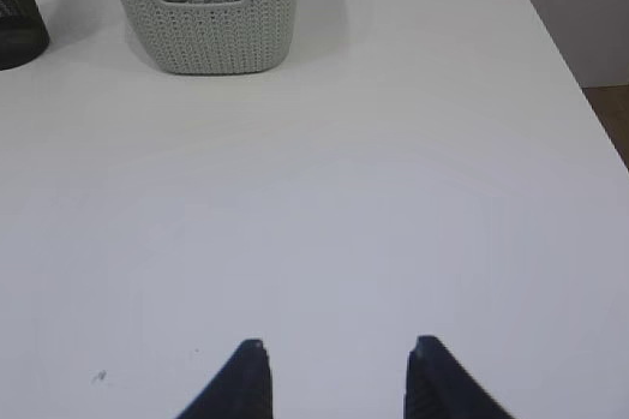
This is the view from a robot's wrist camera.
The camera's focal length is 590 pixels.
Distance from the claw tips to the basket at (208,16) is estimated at 17 inches.
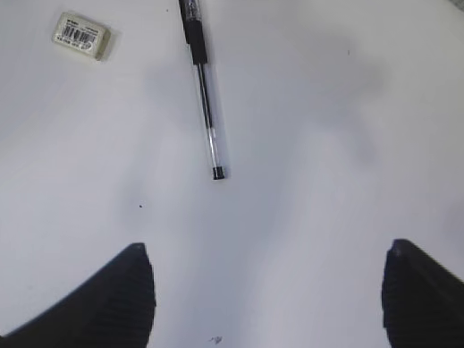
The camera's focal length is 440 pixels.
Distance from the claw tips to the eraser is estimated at 10 inches.
